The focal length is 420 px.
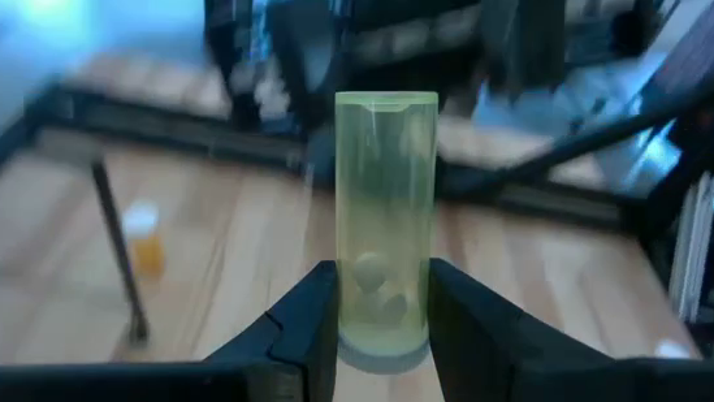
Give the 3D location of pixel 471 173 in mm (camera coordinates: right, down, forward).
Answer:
(138, -33, 517)

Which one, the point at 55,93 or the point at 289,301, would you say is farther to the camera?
the point at 55,93

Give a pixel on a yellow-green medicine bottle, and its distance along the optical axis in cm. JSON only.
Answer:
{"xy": [385, 216], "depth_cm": 9.3}

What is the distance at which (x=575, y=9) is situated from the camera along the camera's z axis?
0.547 ft

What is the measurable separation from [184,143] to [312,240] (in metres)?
0.192

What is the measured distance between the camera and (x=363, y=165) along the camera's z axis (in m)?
0.090

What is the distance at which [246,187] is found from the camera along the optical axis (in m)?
0.461

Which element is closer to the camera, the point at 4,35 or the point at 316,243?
the point at 316,243

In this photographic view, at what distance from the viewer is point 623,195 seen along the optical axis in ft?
1.831

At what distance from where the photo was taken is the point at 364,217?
93 millimetres

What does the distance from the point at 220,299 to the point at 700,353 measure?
0.474 metres

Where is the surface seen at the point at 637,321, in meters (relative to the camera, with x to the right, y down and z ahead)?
(0.290, 0.126, 0.443)

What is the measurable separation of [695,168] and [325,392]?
0.544m

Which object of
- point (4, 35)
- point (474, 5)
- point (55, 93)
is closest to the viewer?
point (474, 5)

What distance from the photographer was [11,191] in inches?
15.46

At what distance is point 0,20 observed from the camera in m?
2.155

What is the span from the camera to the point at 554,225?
0.526m

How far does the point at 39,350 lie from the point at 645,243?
0.630 m
